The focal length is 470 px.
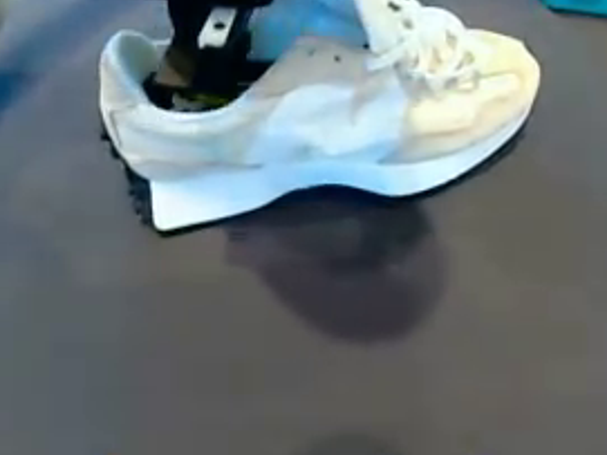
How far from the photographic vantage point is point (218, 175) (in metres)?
0.274

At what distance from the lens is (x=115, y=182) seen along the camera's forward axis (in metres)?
0.334

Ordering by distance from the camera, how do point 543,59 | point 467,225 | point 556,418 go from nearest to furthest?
1. point 556,418
2. point 467,225
3. point 543,59

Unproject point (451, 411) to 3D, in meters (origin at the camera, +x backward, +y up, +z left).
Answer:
(-0.233, -0.098, -0.081)

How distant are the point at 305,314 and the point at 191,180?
105 millimetres

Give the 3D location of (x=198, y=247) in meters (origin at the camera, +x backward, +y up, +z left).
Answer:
(-0.298, -0.012, 0.068)

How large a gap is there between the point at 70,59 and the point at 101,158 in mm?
169

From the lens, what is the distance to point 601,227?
0.915 feet

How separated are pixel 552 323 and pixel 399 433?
0.114 metres

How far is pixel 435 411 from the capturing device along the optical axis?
0.766ft

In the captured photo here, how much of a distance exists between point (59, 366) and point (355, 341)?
7.45 inches

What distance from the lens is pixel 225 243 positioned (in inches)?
11.71

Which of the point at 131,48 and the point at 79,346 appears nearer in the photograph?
the point at 131,48

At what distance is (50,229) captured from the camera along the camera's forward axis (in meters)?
0.320

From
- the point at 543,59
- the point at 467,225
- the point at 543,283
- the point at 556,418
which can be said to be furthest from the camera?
the point at 543,59

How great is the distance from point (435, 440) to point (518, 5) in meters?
0.414

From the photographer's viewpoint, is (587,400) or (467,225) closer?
(587,400)

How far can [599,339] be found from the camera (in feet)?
0.794

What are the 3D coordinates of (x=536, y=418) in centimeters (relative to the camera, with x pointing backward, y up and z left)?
(-22.5, -10.2, -13.2)

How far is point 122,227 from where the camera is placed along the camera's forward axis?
1.027 feet

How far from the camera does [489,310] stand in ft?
0.849

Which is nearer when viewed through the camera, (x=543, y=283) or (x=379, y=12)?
(x=379, y=12)

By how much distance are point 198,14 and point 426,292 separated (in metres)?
0.193
